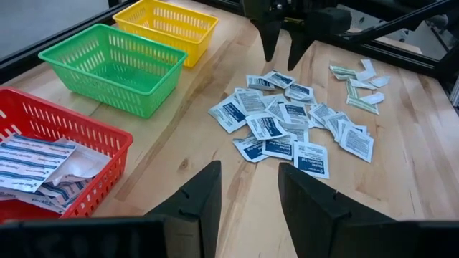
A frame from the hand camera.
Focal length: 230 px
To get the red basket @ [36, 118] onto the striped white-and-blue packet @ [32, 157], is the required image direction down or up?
down

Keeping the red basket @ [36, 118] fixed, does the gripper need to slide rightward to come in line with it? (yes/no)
no

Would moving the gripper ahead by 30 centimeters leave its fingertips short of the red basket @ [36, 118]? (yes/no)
no

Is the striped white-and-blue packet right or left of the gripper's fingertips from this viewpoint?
left

